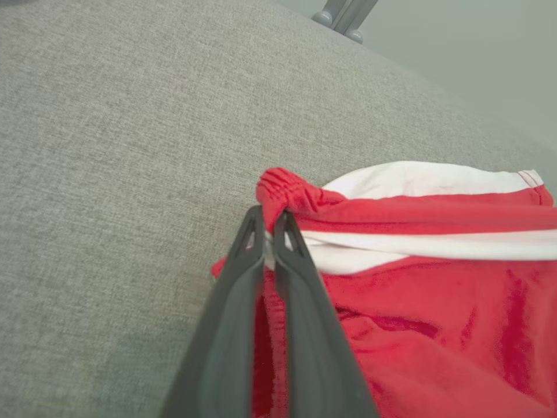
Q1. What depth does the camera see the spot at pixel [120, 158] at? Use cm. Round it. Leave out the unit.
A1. 13

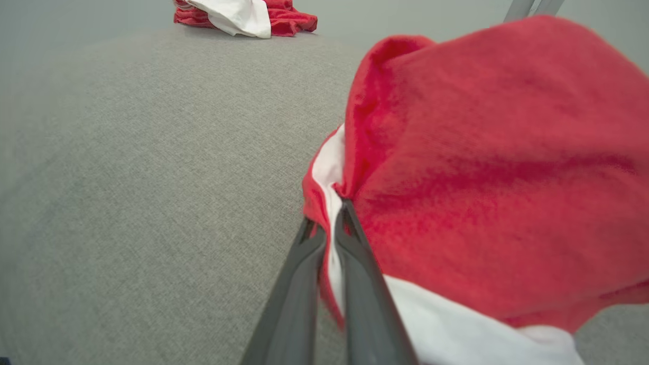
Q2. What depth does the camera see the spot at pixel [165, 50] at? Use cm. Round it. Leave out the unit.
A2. 33

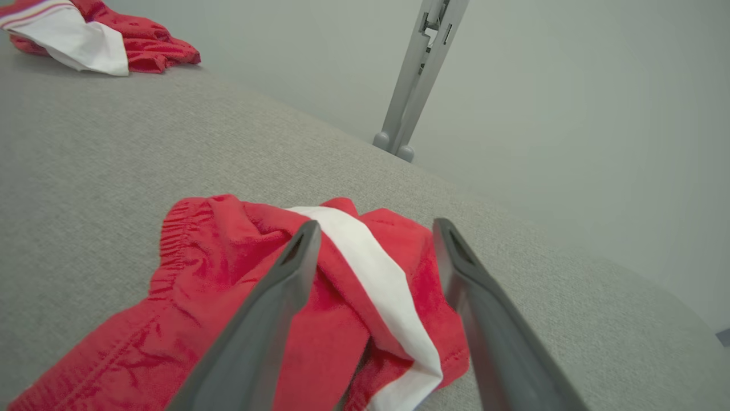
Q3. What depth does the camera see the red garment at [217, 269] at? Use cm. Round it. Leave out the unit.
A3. 14

